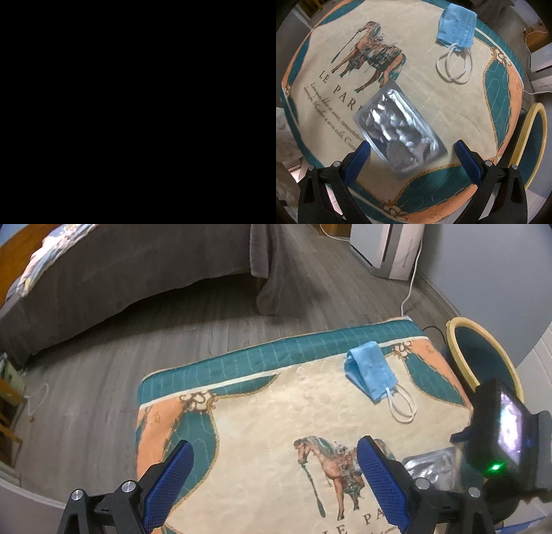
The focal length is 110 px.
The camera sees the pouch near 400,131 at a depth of 4.2 inches.
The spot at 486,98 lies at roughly 4.5 inches from the camera.
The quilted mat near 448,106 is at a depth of 4.6 inches.
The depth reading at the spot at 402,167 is 4.1 inches.
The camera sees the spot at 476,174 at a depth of 2.4 inches.
